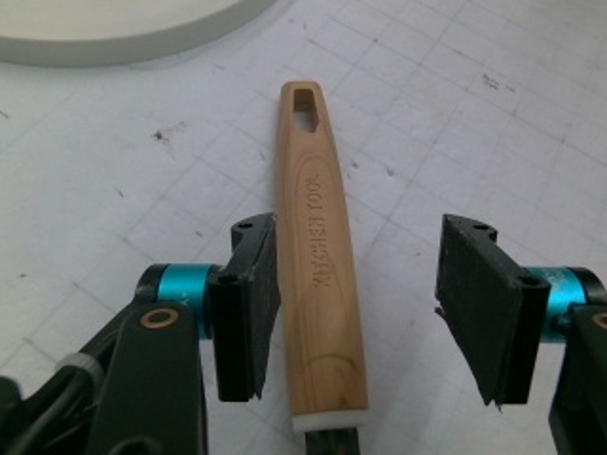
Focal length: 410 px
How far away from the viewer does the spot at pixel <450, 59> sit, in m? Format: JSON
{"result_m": 0.189}

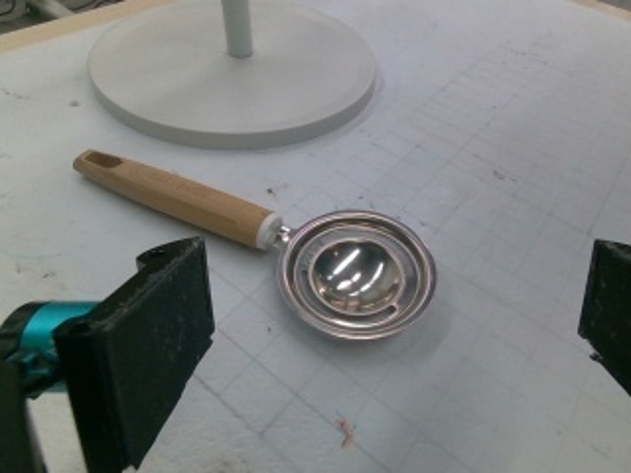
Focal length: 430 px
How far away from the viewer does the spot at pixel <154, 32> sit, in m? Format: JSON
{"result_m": 0.345}

